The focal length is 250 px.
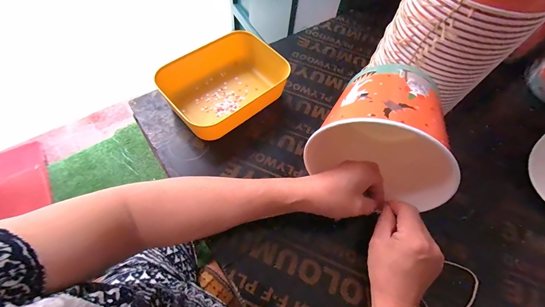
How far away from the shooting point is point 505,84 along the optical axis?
529 mm

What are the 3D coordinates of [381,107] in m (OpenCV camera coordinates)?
(0.113, -0.048, 0.257)

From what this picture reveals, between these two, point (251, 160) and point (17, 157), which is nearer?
point (251, 160)

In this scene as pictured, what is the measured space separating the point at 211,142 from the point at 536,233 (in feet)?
1.63

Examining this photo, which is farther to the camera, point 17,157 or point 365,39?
point 17,157

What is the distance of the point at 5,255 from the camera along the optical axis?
183 mm

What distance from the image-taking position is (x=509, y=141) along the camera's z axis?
0.45 meters

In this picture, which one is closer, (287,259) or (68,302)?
(68,302)

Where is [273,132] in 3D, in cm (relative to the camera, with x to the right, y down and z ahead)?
(0.1, -3.5, 40.9)

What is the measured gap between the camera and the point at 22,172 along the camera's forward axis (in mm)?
1210

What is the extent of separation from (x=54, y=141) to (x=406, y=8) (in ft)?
5.34

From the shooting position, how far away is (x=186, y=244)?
0.60 m

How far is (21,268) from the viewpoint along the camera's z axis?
18.8cm

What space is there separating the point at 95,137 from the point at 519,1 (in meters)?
1.62

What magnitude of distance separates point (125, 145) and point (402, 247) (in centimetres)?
139.3

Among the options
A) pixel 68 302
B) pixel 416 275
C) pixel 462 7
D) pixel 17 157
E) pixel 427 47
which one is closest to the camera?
pixel 68 302

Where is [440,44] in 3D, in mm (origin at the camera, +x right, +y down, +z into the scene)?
(217, -141, 321)

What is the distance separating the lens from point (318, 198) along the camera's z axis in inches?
11.32

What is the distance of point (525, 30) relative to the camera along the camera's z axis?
0.990 ft

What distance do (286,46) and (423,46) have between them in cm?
26.3

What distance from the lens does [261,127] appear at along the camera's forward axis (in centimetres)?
41.1

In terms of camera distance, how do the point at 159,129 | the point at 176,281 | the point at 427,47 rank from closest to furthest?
the point at 427,47 → the point at 159,129 → the point at 176,281

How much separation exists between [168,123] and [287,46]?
0.29 m
